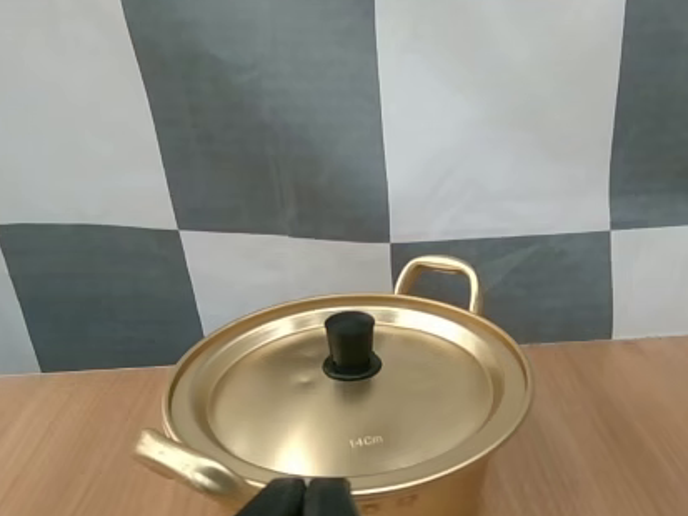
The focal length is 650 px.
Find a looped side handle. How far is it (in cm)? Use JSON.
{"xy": [447, 265], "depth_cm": 37.1}
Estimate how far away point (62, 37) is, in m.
0.417
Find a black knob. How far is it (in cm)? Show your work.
Position in the image: (352, 362)
Endpoints: (352, 312), (352, 380)
Size in the image = 380 - 312 = 68 px
Physical size ≈ 3.1 cm
Depth = focal length * physical size / size in the image = 650 * 3.1 / 68 = 29.6 cm
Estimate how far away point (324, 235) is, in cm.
44.8
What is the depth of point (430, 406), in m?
0.285
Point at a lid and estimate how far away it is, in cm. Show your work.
Position in the image: (380, 391)
Endpoints: (166, 399), (531, 388)
Size in the image = sqrt((531 - 166)^2 + (399 - 388)^2) = 365 px
Physical size ≈ 16.6 cm
Depth = focal length * physical size / size in the image = 650 * 16.6 / 365 = 29.6 cm
